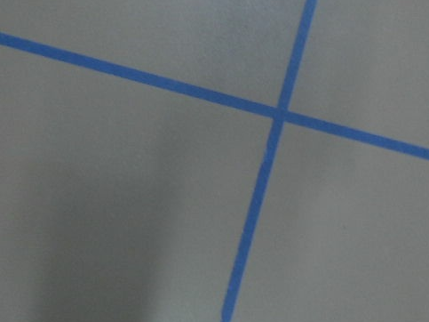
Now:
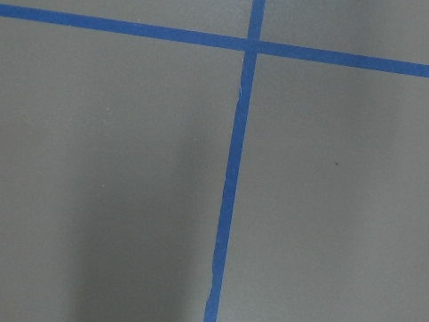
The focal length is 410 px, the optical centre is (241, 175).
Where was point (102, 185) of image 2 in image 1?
[82, 179]
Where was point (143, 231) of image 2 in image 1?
[121, 226]
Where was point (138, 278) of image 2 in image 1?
[114, 273]
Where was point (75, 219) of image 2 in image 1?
[52, 212]
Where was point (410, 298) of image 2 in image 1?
[372, 296]
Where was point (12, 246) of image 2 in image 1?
out of view
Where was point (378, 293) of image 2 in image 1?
[343, 291]
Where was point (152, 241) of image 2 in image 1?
[130, 236]
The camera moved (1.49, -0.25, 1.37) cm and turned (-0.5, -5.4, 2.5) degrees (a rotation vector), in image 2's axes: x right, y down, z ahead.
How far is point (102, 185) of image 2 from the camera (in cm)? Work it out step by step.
Match in image 1: (82, 179)
Lens distortion: small
Corrected for the turn = (82, 179) rotated by (0.5, 5.4, -2.5) degrees = (125, 181)
Parallax in x = 125 − 102 = 23 px
Pixels from centre = 125 − 241 = -116 px
Depth = (focal length × move right − pixels from centre × move ahead) ÷ parallax = (410 × 1.49 − (-116) × 1.37) ÷ 23 = (610.9 − (-158.92)) ÷ 23 = 769.82 ÷ 23 = 33.5 cm
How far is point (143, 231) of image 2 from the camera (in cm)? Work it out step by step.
Match in image 1: (121, 226)
Lens distortion: small
Corrected for the turn = (121, 226) rotated by (0.5, 5.4, -2.5) degrees = (164, 226)
Parallax in x = 164 − 143 = 21 px
Pixels from centre = 164 − 241 = -77 px
Depth = (focal length × move right − pixels from centre × move ahead) ÷ parallax = (410 × 1.49 − (-77) × 1.37) ÷ 21 = (610.9 − (-105.49)) ÷ 21 = 716.39 ÷ 21 = 34.1 cm
